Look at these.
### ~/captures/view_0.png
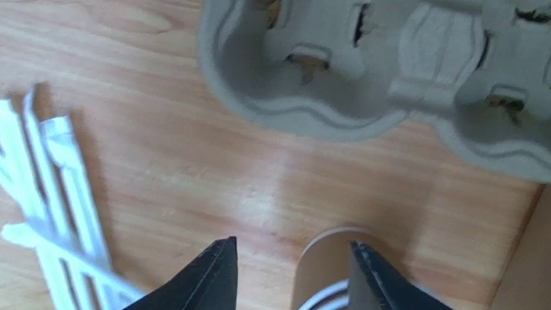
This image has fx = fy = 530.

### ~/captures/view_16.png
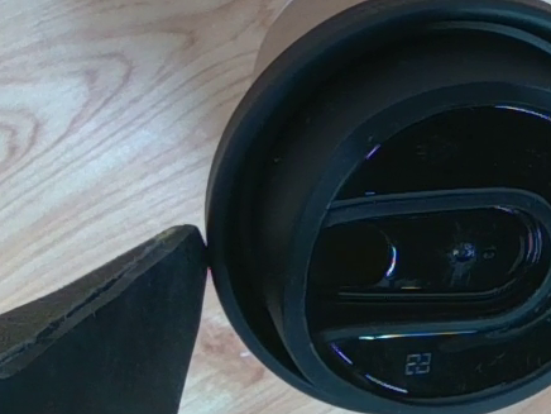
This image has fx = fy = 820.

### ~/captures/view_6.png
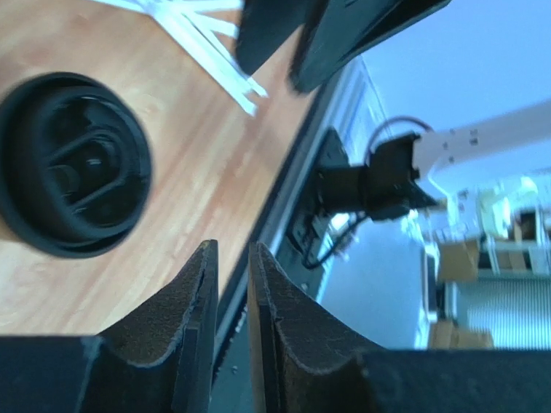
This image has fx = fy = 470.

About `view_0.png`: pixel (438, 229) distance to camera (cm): 32.8
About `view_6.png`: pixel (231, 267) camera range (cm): 46.8
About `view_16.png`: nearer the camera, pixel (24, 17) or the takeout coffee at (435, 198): takeout coffee at (435, 198)
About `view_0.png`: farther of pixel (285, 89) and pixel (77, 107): pixel (77, 107)
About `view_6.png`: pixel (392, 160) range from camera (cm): 55.0
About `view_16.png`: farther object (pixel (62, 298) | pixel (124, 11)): pixel (124, 11)
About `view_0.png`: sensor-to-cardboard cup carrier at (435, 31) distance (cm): 23.5
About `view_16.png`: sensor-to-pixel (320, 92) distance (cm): 12.9
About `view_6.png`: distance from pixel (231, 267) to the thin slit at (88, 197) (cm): 27.2
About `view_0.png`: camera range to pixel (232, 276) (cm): 13.1
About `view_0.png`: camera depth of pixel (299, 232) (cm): 32.8
